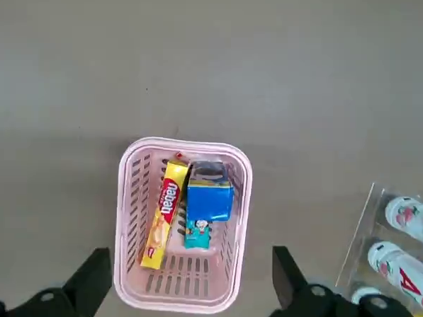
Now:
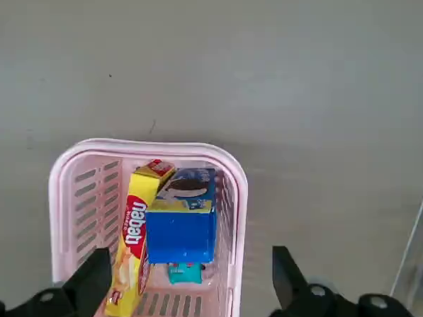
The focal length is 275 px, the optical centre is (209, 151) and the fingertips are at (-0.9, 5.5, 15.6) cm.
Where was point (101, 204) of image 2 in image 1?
[141, 184]
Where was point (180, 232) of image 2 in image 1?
[211, 200]
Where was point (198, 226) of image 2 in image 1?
[223, 196]
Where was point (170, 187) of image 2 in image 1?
[196, 173]
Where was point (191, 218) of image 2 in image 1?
[218, 191]
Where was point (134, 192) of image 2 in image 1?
[169, 176]
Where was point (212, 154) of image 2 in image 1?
[231, 151]
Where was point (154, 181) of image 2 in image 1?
[183, 169]
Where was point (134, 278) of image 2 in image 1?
[165, 238]
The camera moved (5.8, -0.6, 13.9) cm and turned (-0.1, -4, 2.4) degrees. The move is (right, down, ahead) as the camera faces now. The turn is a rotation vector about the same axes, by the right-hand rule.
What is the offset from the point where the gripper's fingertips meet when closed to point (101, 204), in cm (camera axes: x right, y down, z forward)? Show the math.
Match in image 1: (141, 184)
Lens distortion: small
Corrected for the turn = (141, 184) rotated by (0.1, 4, -2.4) degrees = (162, 185)
Parallax in x = 162 − 101 = 61 px
Pixels from centre = 162 − 209 = -47 px
Depth = (focal length × move right − pixels from centre × move ahead) / parallax = (275 × 5.8 − (-47) × 13.9) / 61 = (1595 − (-653.3)) / 61 = 2248.3 / 61 = 36.9 cm
Right of the camera = (x − centre x) × depth / focal length = (101 − 209) × 36.9 / 275 = -14.5 cm
Down from the camera = (y − centre y) × depth / focal length = (204 − 151) × 36.9 / 275 = 7.1 cm
Offset = (right, down, depth) − fingertips = (-14.5, 7.1, 36.9) − (-0.9, 5.5, 15.6) = (-13.6, 1.6, 21.3) cm
Would the fingertips close on that exact spot? no
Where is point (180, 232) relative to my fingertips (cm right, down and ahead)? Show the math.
Match in image 1: (211, 200)
Lens distortion: small
Corrected for the turn = (211, 200) rotated by (0.1, 4, -2.4) degrees = (232, 199)
Parallax in x = 232 − 180 = 52 px
Pixels from centre = 232 − 209 = 23 px
Depth = (focal length × move right − pixels from centre × move ahead) / parallax = (275 × 5.8 − 23 × 13.9) / 52 = (1595 − 319.7) / 52 = 1275.3 / 52 = 24.5 cm
Right of the camera = (x − centre x) × depth / focal length = (180 − 209) × 24.5 / 275 = -2.6 cm
Down from the camera = (y − centre y) × depth / focal length = (232 − 151) × 24.5 / 275 = 7.2 cm
Offset = (right, down, depth) − fingertips = (-2.6, 7.2, 24.5) − (-0.9, 5.5, 15.6) = (-1.7, 1.7, 8.9) cm
Would the fingertips close on that exact spot? no
